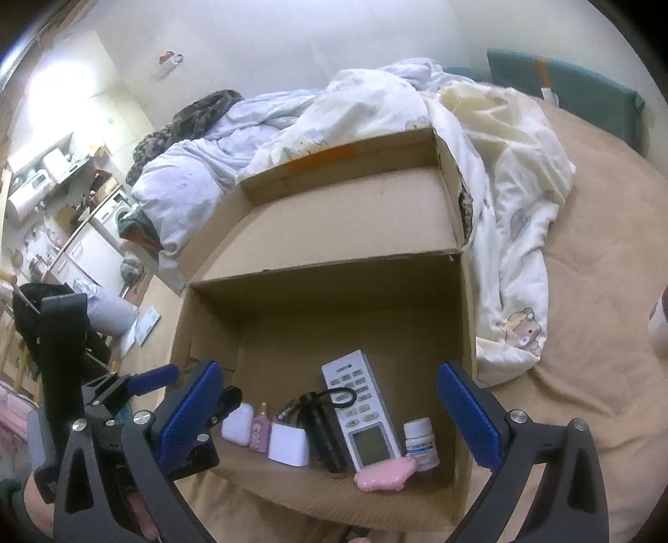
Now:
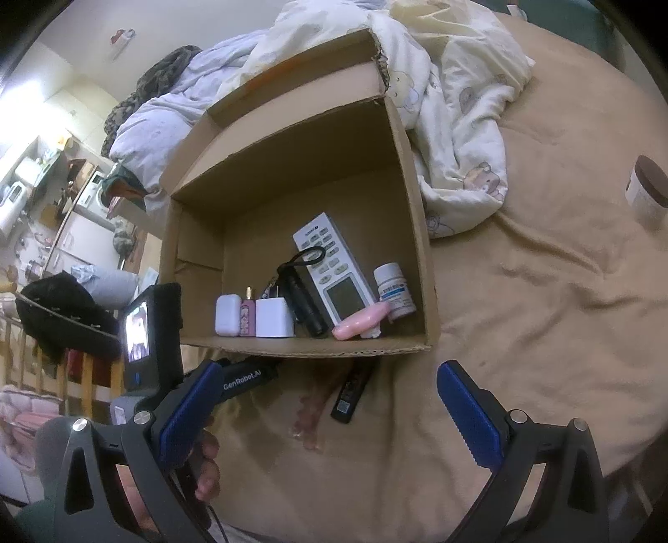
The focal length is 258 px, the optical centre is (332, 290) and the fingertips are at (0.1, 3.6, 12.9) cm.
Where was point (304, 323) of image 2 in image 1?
[323, 460]
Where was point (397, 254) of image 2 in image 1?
[429, 406]
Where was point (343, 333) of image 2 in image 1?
[365, 487]
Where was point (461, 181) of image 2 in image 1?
[503, 329]
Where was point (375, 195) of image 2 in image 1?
[415, 336]
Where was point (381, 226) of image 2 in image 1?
[417, 373]
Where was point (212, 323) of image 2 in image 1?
[219, 427]
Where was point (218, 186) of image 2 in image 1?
[244, 291]
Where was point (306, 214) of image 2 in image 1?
[337, 338]
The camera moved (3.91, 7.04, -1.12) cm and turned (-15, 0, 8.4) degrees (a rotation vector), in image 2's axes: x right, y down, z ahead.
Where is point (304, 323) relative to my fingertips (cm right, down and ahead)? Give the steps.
Match in image 1: (323, 460)
Lens distortion: too large to triangulate
Depth ~ 26.4 cm
Right of the camera = (x - centre x) * depth / focal length = (304 - 332) * 26.4 / 258 = -2.9 cm
Down from the camera = (y - centre y) * depth / focal length = (323 - 290) * 26.4 / 258 = 3.4 cm
From the fingertips = (right, down, depth) - fingertips = (-2.9, 3.4, 26.4) - (0.1, 3.6, 12.9) = (-3.0, -0.2, 13.5) cm
Would closing now pinch that exact spot? no
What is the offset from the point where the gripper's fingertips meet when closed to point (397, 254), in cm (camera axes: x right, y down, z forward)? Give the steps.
Match in image 1: (429, 406)
Lens distortion: too large to triangulate
Depth ~ 23.9 cm
Right of the camera ~ 6.2 cm
Down from the camera ~ -3.4 cm
From the fingertips = (right, down, depth) - fingertips = (6.2, -3.4, 23.9) - (0.1, 3.6, 12.9) = (6.1, -7.0, 11.0) cm
Would closing now pinch that exact spot? no
